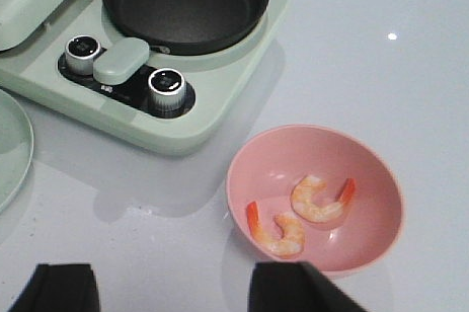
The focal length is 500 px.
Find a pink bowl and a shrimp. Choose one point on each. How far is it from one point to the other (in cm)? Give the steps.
Pink bowl: at (264, 170), depth ≈ 43.1 cm
Shrimp: at (310, 185), depth ≈ 43.5 cm
Offset across the image ≈ 4.2 cm
Depth offset = 43.5 − 43.1 = 0.4 cm
Distance = √(offset across the image² + depth offset²) = √(4.2² + 0.4²) = 4.2 cm
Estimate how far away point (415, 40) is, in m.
0.568
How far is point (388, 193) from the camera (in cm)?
39.3
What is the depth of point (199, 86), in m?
0.445
